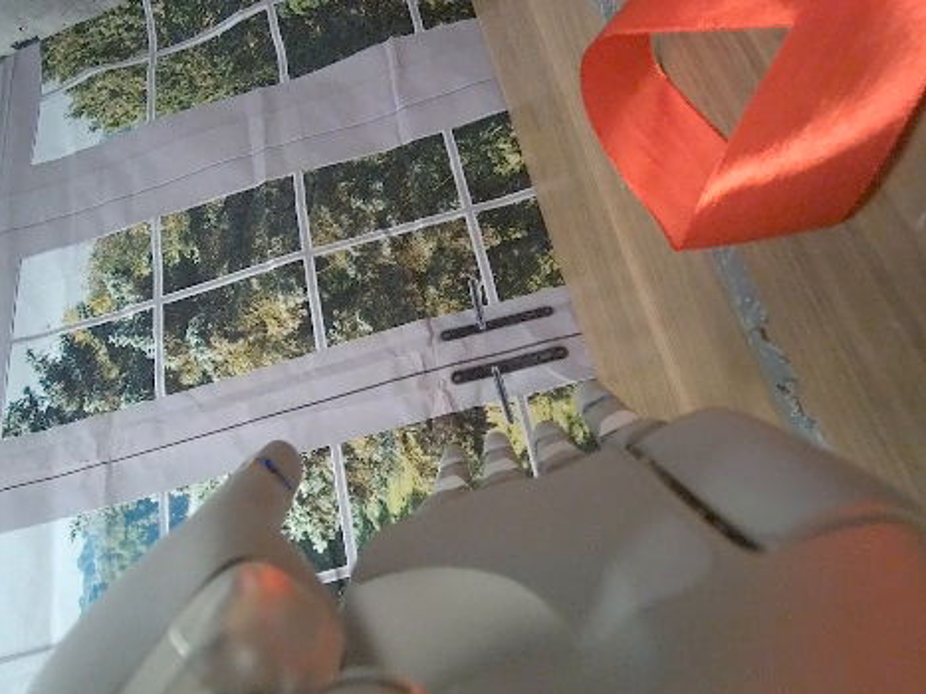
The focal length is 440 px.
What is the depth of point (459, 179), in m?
0.540
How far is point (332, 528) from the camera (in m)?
0.443
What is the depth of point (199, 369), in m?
0.512
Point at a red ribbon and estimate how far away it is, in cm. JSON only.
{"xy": [774, 181], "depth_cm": 13.7}
